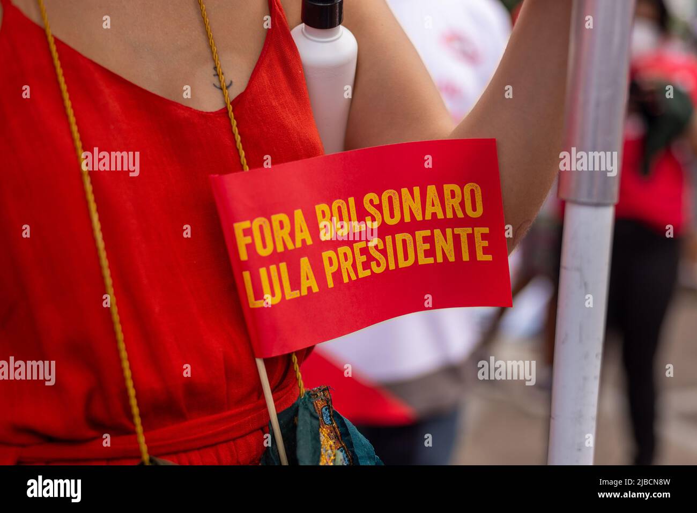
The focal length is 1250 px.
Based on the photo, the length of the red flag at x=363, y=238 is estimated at 8.5 in.
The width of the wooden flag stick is 0.2 in.
